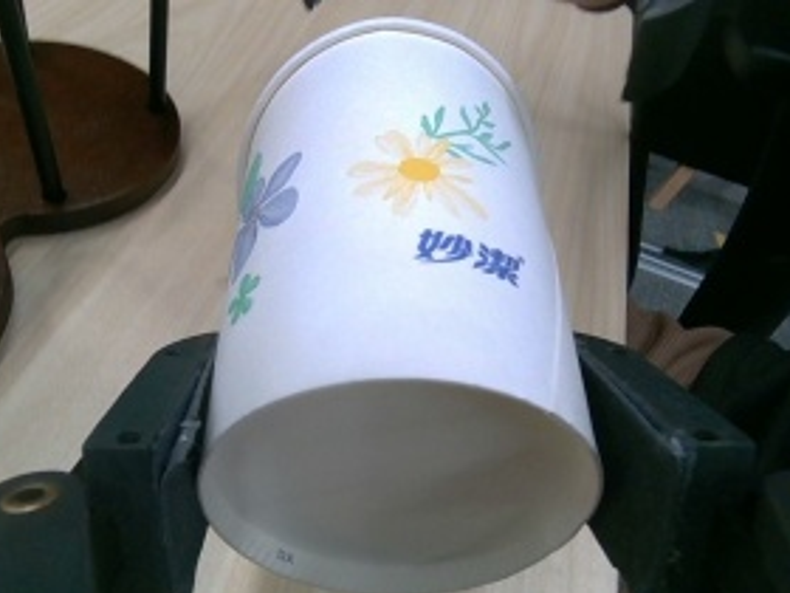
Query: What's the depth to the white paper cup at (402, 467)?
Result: 2.8 inches
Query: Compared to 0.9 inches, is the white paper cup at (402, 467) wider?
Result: yes
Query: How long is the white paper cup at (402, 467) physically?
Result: 3.5 inches
